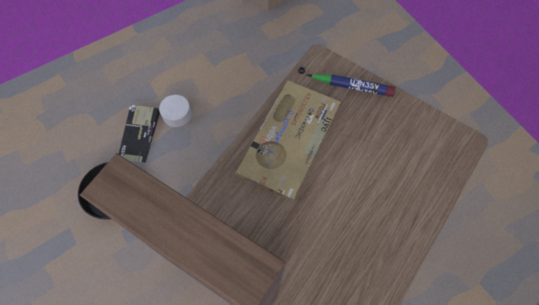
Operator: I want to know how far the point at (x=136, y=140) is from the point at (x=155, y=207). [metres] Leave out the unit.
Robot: 0.310
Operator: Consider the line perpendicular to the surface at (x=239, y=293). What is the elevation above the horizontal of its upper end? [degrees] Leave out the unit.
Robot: 90
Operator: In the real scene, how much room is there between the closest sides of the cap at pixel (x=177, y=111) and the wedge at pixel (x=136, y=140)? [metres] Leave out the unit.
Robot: 0.005
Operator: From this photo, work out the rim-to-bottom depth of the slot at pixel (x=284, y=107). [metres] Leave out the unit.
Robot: 0.005
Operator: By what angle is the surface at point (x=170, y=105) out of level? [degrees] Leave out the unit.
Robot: 0
